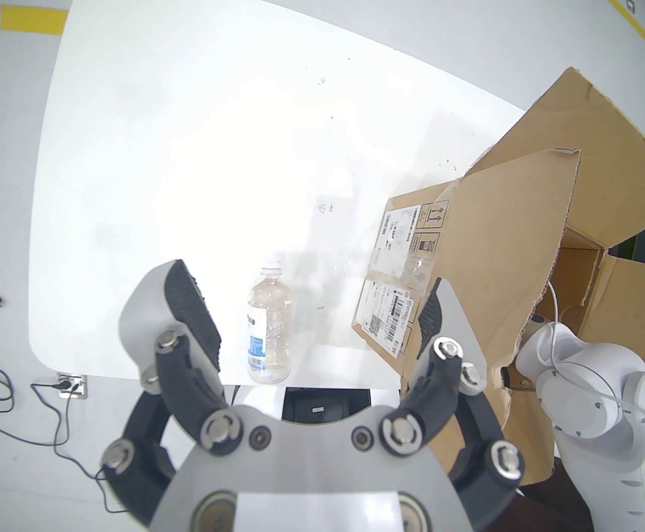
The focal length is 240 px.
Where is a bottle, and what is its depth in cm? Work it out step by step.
Pixel: (269, 300)
Opposite edges: (269, 260), (269, 383)
Apparent span = 383 − 260 = 123 px
Real span ≈ 18.3 cm
Depth = focal length × real span / apparent span = 240 × 18.3 / 123 = 35.7 cm
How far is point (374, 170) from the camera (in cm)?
40.1
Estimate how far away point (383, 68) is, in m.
0.378
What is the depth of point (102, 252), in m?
0.323
